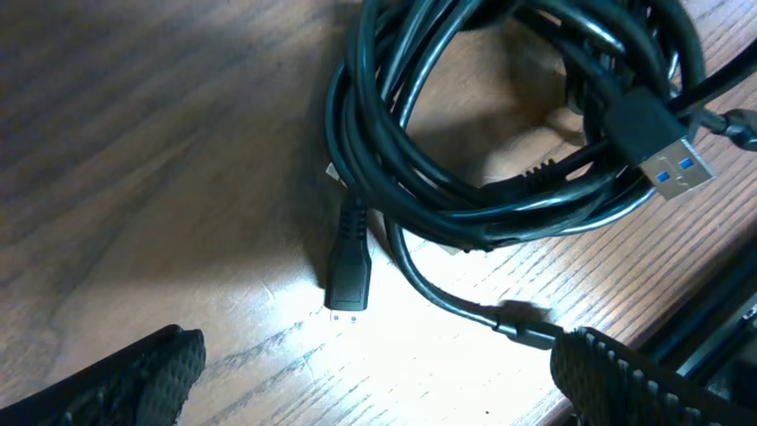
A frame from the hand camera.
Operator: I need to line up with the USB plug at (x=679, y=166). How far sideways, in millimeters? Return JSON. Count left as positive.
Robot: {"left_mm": -80}
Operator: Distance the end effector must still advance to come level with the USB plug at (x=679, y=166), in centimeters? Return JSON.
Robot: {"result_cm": 2.5}
